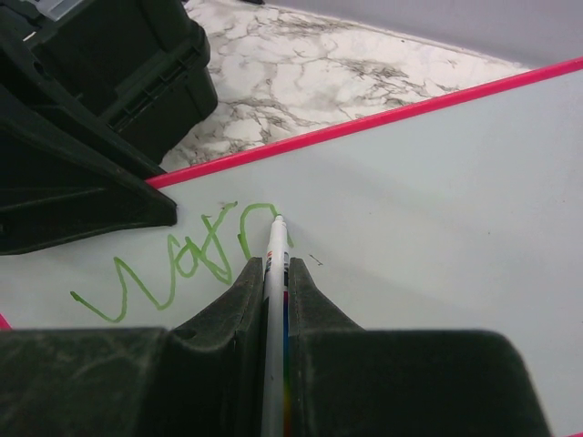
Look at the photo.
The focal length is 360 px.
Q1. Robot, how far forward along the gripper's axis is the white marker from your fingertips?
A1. roughly 0.007m

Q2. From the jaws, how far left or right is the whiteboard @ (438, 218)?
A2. right by 0.088m

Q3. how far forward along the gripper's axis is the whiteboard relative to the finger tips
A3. roughly 0.048m

